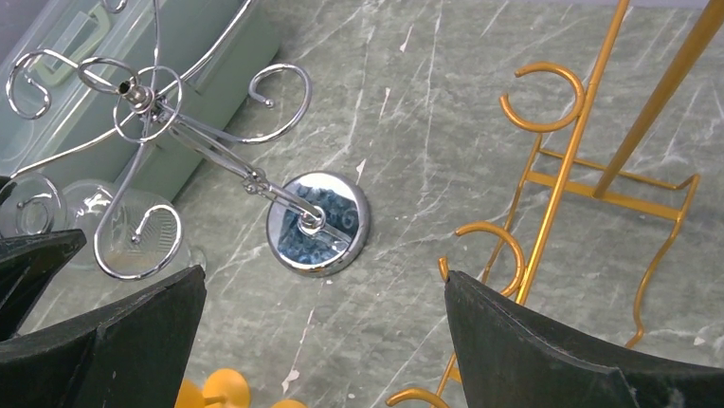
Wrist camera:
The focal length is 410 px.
fingertips → the gold rack seen at (x=662, y=96)	0.25 m
